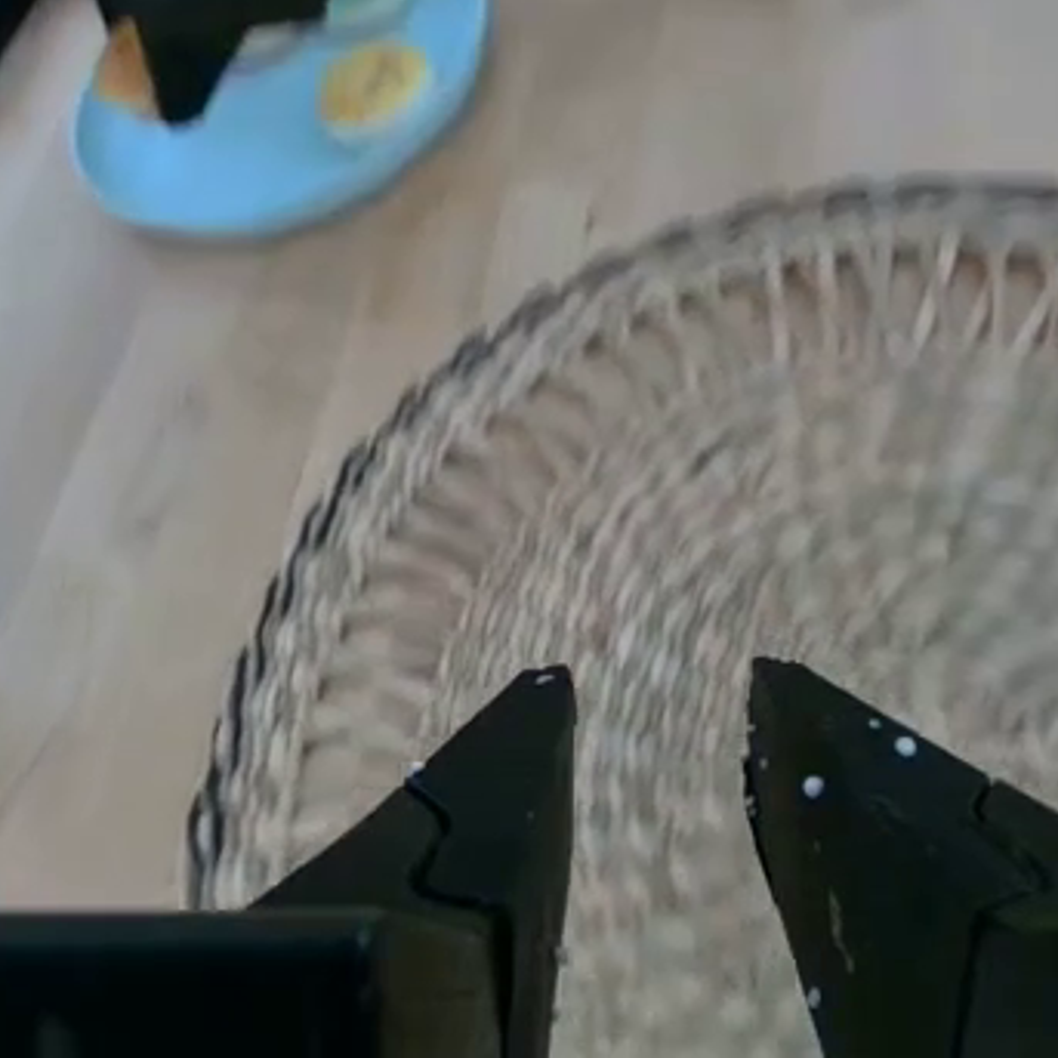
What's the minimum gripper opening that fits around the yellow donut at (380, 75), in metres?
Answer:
approx. 0.047 metres
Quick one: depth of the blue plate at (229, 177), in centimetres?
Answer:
approx. 40.0 centimetres
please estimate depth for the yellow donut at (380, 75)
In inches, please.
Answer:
approx. 15.3 inches
